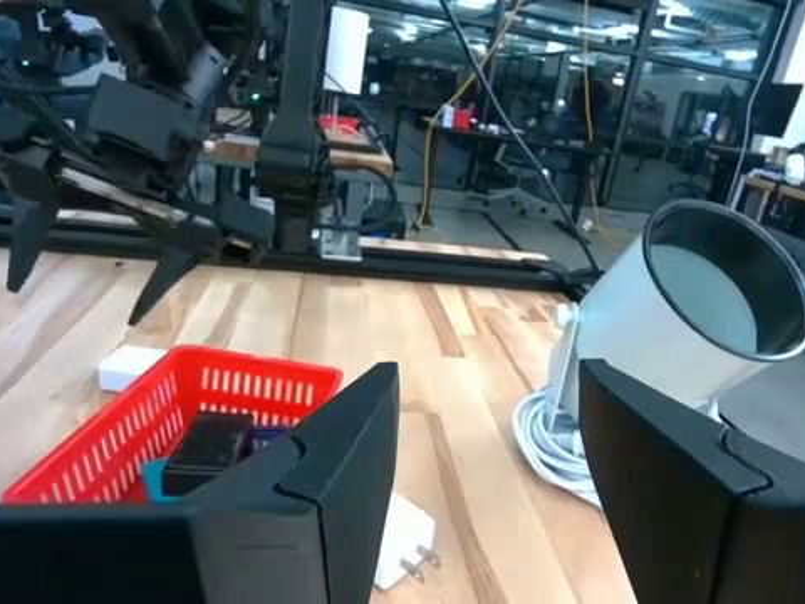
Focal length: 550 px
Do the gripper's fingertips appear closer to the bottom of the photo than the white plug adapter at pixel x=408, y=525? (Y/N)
N.
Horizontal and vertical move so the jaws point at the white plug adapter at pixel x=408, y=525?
1.3 inches to the left and 6.3 inches down, roughly.
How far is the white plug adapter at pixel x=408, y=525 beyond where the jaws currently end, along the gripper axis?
5.2 inches forward.
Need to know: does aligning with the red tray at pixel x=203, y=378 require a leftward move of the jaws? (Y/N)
Y
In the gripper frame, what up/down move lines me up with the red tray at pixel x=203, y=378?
For the arm to point straight at the red tray at pixel x=203, y=378, its up/down shift in the end effector's frame is 4.8 inches down.
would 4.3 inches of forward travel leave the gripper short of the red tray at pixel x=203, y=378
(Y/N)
Y
